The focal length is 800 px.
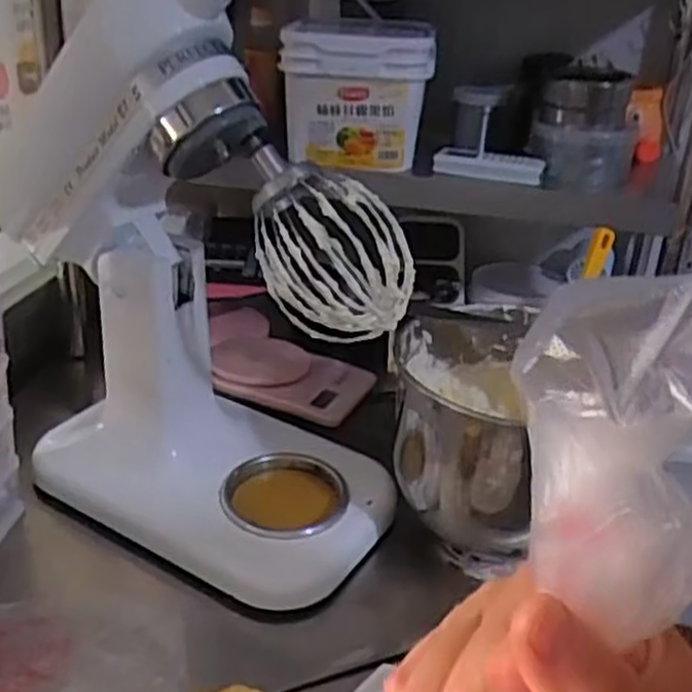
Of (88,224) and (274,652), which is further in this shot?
(274,652)

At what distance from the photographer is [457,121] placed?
3.139ft

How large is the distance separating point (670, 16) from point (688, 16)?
0.066 feet

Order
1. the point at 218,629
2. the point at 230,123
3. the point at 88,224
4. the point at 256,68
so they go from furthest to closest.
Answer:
the point at 256,68 > the point at 218,629 > the point at 88,224 > the point at 230,123

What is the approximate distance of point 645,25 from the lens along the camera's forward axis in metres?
1.000

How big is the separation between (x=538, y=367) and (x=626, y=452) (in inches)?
1.29

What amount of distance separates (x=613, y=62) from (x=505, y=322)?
1.457 feet

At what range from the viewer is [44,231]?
77.0 cm

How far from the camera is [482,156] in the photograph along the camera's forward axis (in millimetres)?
884

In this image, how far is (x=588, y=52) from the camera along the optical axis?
3.265ft

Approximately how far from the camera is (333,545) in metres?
0.768

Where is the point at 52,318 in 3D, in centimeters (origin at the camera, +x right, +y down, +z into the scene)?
(-39.2, -3.7, 106.2)

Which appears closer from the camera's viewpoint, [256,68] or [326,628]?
[326,628]

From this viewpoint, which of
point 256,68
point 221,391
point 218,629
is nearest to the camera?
point 218,629

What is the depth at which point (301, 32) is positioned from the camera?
2.775 ft

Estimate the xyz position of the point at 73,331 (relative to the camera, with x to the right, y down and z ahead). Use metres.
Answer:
(-0.370, -0.020, 1.079)

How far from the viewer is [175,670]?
25.56 inches

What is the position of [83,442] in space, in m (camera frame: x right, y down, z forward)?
(-0.271, 0.100, 0.825)

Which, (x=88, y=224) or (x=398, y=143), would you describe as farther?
(x=398, y=143)

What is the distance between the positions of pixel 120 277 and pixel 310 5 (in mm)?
545

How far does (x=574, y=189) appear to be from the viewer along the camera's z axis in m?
0.873

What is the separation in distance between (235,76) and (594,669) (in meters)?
0.587

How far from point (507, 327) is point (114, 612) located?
0.464 meters
